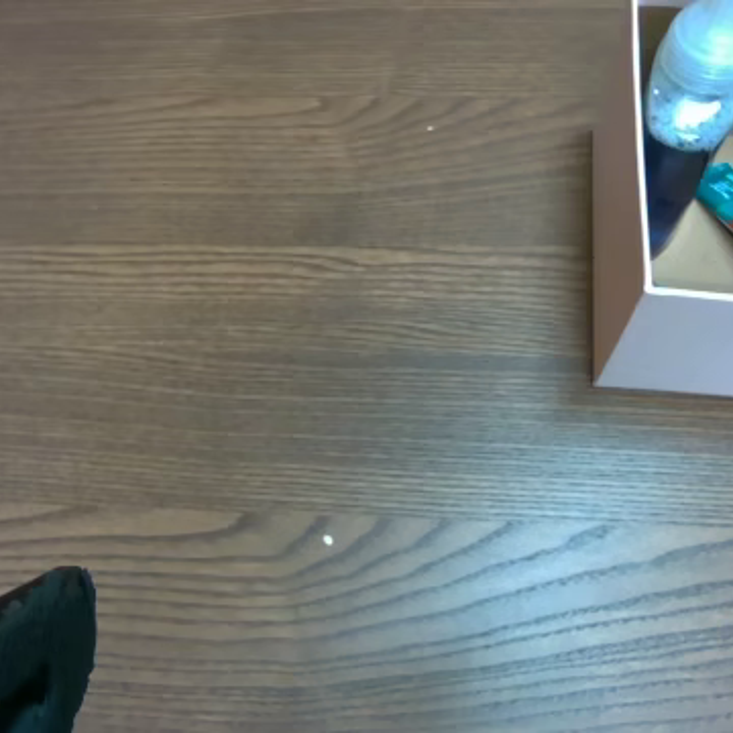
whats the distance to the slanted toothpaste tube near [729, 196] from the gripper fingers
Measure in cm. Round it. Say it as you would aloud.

thirty-seven centimetres

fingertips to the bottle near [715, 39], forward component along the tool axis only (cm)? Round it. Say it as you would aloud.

twenty-four centimetres

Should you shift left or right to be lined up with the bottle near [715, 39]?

right

